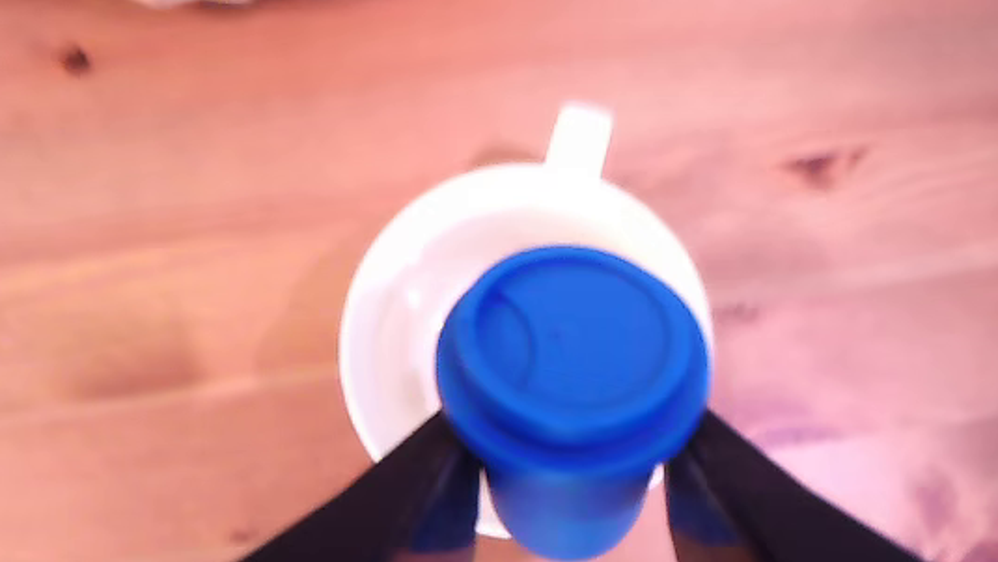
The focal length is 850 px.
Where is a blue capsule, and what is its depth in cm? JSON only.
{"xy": [571, 378], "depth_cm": 9.5}
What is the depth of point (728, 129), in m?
0.288
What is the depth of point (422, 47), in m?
0.292
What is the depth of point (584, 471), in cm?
9.1
